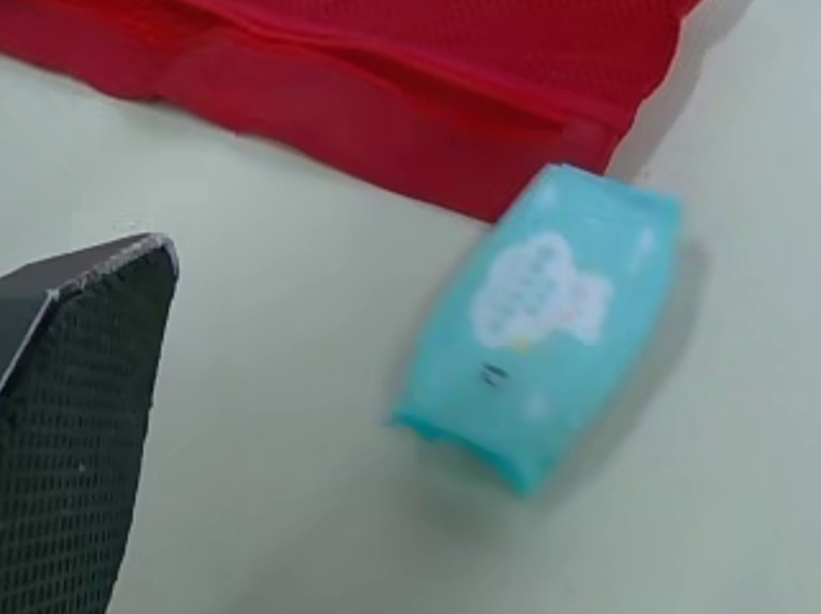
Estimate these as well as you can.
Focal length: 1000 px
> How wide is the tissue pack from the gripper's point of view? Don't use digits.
five centimetres
